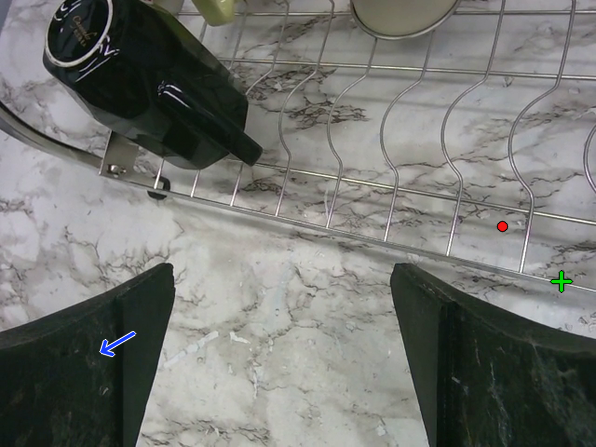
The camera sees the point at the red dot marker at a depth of 0.249 meters.
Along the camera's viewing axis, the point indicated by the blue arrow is 0.094 meters out.
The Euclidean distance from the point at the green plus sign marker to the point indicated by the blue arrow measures 0.258 meters.
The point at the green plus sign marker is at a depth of 0.231 meters.
